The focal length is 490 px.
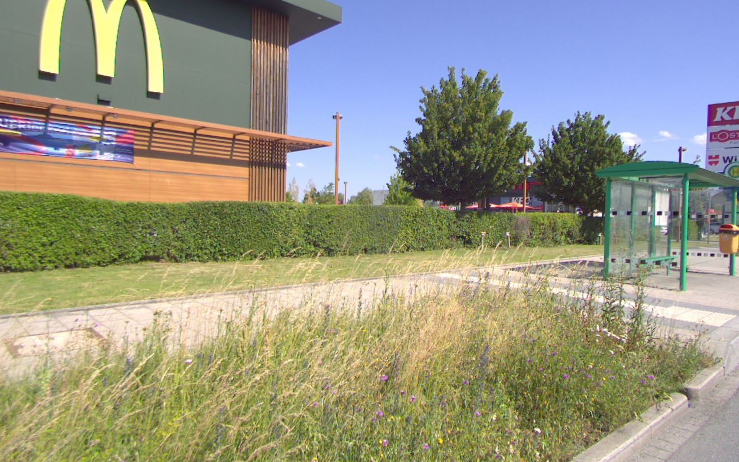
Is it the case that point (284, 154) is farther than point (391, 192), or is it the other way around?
point (391, 192)

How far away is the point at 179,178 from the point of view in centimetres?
1692

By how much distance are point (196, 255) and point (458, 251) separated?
27.2 ft

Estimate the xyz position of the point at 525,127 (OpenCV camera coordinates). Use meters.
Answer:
(5.63, -3.59, 17.80)

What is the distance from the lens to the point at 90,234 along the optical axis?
974 centimetres

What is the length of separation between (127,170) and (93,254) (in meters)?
6.75

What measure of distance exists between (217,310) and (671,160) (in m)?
9.13

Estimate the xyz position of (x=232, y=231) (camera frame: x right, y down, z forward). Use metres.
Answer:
(-3.26, 0.02, 11.74)

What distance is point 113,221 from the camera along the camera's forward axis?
10004mm

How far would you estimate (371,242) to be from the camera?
14.7 meters

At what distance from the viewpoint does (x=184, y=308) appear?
6.60m

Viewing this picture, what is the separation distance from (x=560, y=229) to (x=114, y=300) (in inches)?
794

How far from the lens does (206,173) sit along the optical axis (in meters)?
17.5

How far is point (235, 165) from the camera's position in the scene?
59.9 ft

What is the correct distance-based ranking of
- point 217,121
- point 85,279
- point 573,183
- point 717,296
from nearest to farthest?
point 85,279, point 717,296, point 217,121, point 573,183

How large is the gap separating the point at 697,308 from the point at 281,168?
1491 centimetres

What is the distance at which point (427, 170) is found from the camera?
17428 mm

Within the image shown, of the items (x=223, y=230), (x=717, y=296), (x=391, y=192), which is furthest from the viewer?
(x=391, y=192)

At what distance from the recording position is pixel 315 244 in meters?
13.5

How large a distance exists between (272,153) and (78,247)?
10.3m

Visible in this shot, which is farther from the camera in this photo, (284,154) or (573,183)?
(573,183)

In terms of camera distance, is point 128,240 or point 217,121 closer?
point 128,240

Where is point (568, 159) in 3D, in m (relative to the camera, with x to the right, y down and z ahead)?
(9.69, -3.35, 24.03)
